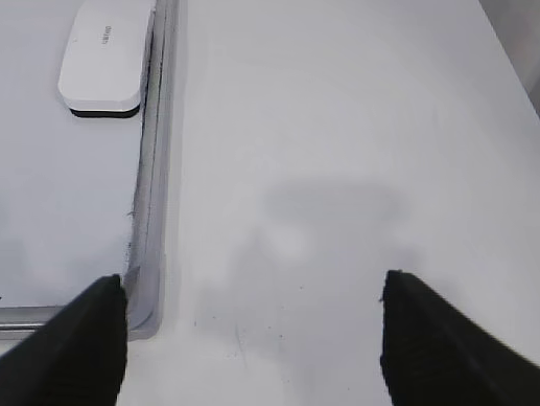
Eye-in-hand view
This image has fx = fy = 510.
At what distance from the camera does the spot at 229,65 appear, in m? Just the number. 0.441
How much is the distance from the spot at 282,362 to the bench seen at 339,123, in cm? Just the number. 19.8
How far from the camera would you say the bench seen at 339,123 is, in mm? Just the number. 410
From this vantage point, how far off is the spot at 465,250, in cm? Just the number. 34.9
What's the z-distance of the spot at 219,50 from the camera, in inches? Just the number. 17.8
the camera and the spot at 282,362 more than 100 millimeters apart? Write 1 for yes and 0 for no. 1
